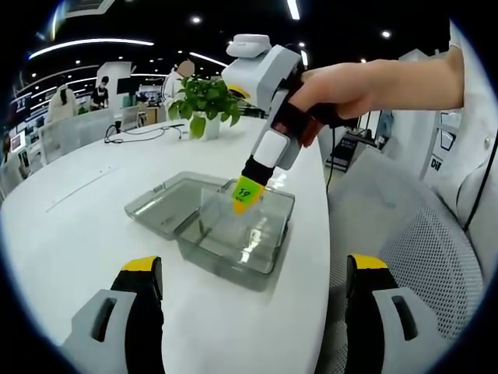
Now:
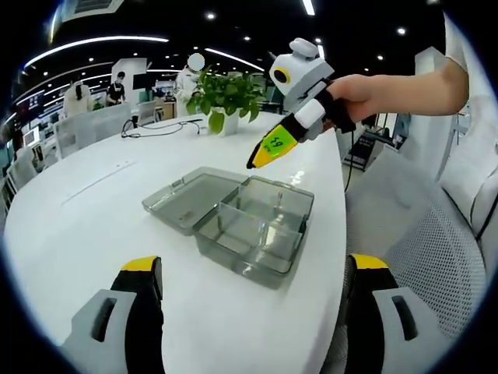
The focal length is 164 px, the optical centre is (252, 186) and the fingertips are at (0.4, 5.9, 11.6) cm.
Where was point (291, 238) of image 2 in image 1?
[273, 240]
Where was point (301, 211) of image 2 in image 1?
[282, 213]
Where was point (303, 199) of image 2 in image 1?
[284, 200]
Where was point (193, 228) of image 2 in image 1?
[174, 233]
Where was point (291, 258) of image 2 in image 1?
[274, 259]
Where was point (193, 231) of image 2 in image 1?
[174, 235]
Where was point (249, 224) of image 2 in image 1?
[230, 226]
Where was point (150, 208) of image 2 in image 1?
[132, 214]
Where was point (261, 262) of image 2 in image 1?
[244, 264]
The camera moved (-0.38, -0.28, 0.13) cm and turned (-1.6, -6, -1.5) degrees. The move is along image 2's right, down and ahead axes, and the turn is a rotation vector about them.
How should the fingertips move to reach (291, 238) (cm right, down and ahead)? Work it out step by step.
Match in image 1: (273, 240)
Lens distortion: small
Without the rotation = (273, 240) rotated by (1.6, 6, 1.5) degrees = (289, 237)
Shift in x = 289 - 291 = -2 px, too small to triangulate
Estimated depth ≈ 17.9 cm
Right of the camera ≈ 4.4 cm
Down from the camera ≈ 6.1 cm
Offset = (right, down, depth) - fingertips = (4.4, 6.1, 17.9) - (0.4, 5.9, 11.6) = (4.0, 0.2, 6.3) cm
Would the fingertips close on that exact spot? no
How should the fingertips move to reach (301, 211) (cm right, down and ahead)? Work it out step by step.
Match in image 1: (282, 213)
Lens distortion: small
Without the rotation = (282, 213) rotated by (1.6, 6, 1.5) degrees = (299, 210)
Shift in x = 299 - 301 = -2 px, too small to triangulate
Estimated depth ≈ 27.1 cm
Right of the camera ≈ 8.3 cm
Down from the camera ≈ 4.3 cm
Offset = (right, down, depth) - fingertips = (8.3, 4.3, 27.1) - (0.4, 5.9, 11.6) = (7.9, -1.6, 15.5) cm
Would the fingertips close on that exact spot? no
